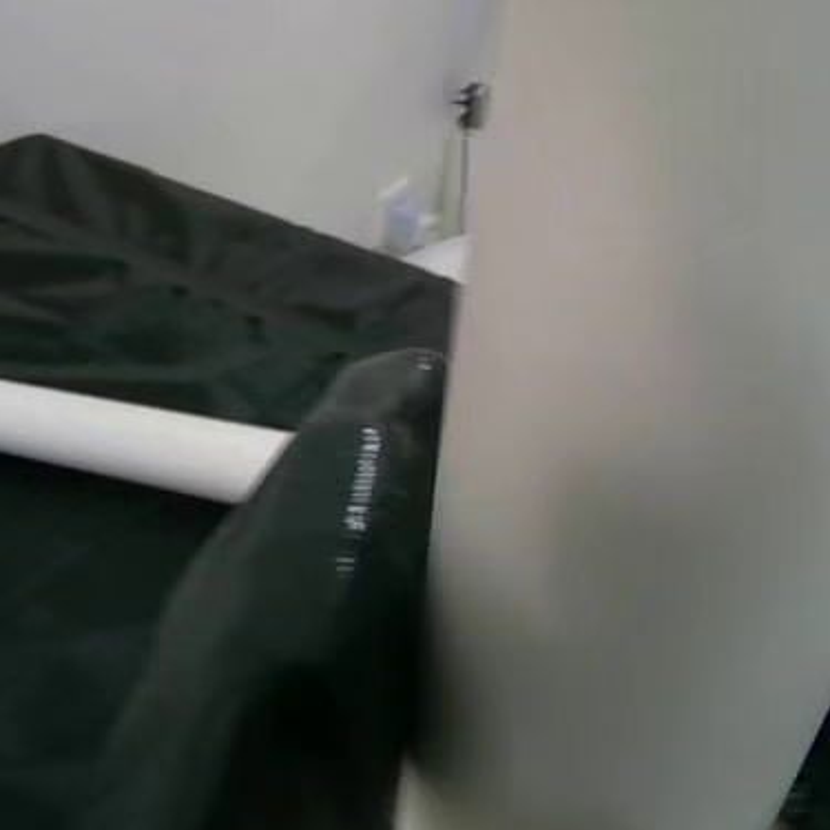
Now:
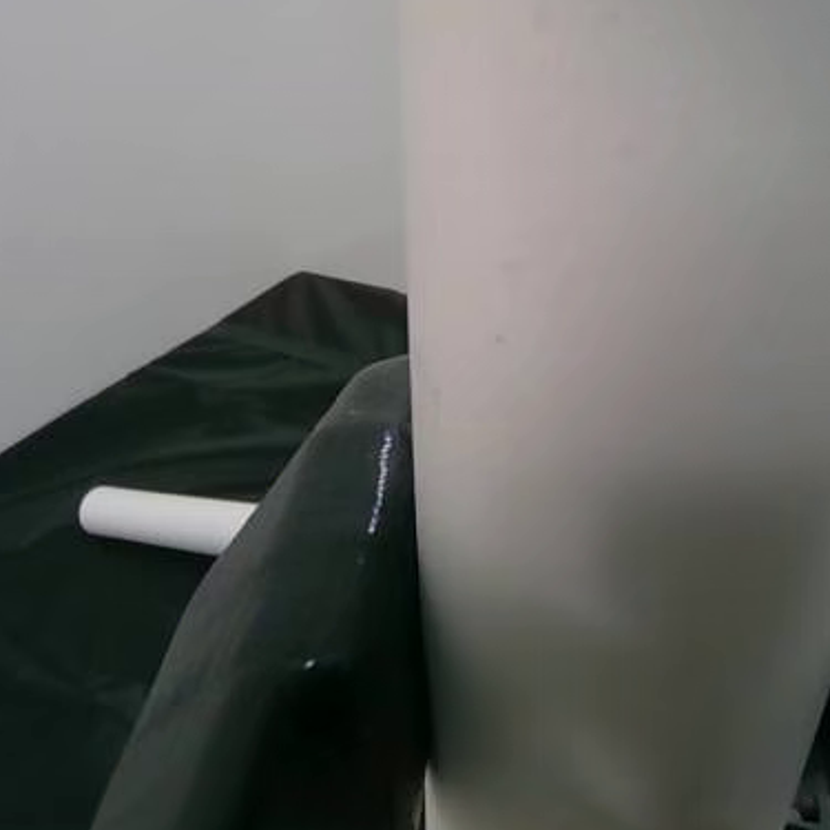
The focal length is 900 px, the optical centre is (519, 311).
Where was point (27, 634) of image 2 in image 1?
out of view
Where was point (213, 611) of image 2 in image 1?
on the gripper
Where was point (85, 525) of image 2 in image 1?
out of view
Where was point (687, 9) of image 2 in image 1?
out of view
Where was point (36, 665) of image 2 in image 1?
out of view
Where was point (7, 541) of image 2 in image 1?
out of view
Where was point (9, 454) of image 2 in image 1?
out of view
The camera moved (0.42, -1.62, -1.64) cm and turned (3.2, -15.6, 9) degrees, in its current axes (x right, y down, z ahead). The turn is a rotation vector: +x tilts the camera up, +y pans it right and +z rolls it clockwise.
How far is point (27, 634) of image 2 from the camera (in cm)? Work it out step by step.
Same point in image 1: out of view, so can't triangulate
Depth by eye: about 39.8 cm
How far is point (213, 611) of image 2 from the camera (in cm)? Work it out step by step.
Same point in image 1: it moves with the camera, so can't triangulate
Depth by eye: about 5.8 cm
